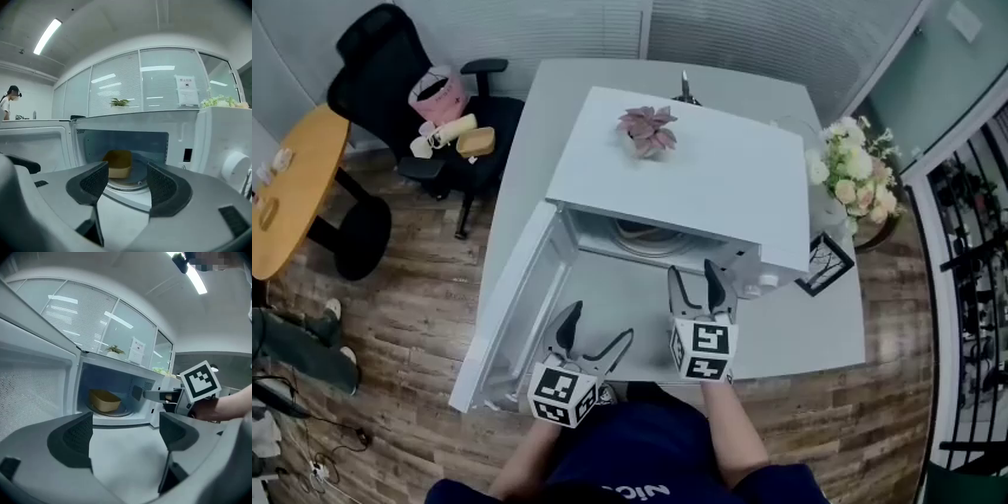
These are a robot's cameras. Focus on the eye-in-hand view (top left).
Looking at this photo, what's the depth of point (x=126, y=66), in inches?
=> About 44.5 in from the camera.
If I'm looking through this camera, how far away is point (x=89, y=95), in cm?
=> About 139.7 cm from the camera.
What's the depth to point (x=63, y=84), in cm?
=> Looks like 183.9 cm.
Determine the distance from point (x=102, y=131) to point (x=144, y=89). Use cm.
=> Roughly 98.0 cm in a straight line.
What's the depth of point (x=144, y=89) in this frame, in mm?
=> Maybe 1042 mm.
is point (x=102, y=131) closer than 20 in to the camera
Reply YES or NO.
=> YES
